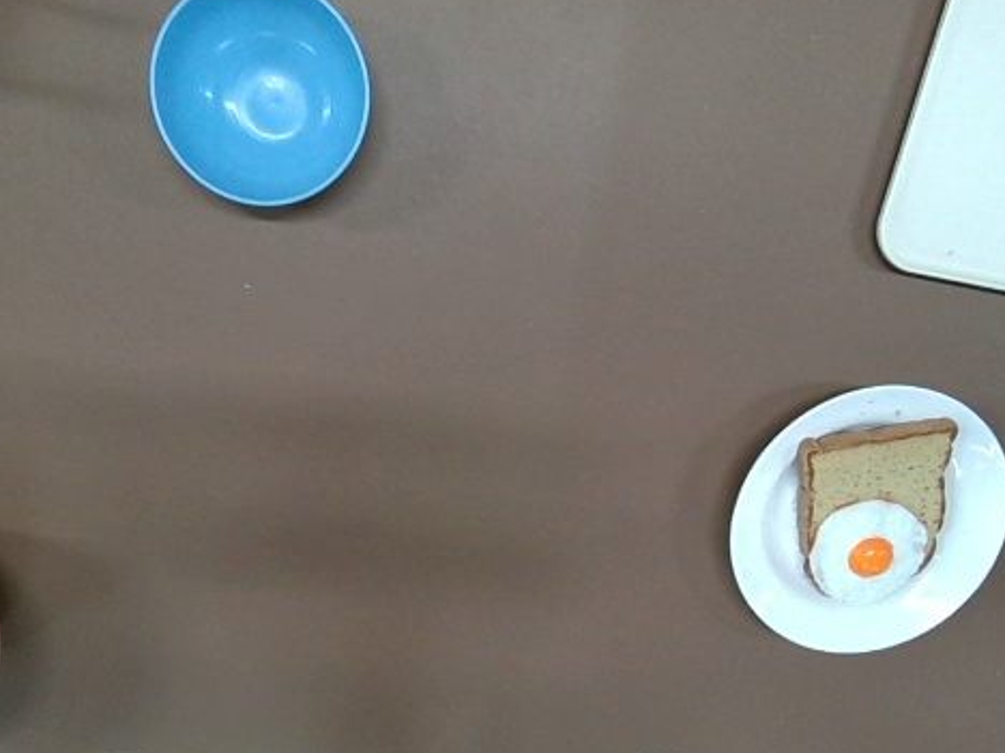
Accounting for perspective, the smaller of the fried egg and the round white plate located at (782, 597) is the fried egg.
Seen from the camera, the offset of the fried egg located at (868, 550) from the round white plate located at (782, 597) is 6cm to the right, 4cm up and 3cm back.
